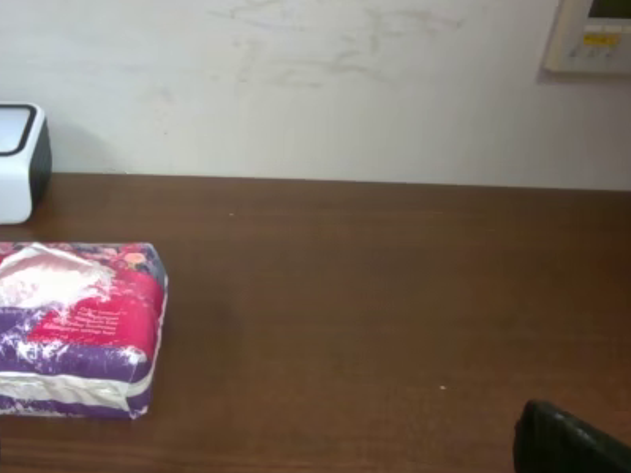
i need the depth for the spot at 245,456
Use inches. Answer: 11.1 in.
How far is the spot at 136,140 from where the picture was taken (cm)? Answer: 59.0 cm.
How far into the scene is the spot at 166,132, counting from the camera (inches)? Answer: 23.3 in.
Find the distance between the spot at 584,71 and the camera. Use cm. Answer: 61.8 cm.
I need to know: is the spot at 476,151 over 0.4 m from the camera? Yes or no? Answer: Yes.
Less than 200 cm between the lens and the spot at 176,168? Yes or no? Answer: Yes.
